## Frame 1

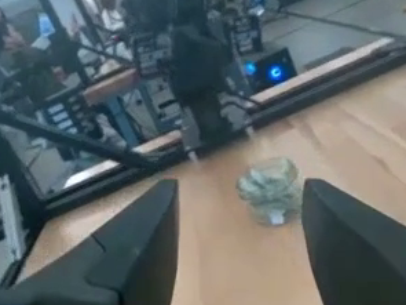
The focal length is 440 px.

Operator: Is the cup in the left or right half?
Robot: right
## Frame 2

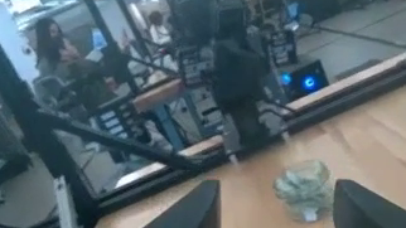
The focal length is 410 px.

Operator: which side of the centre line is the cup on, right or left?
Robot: right
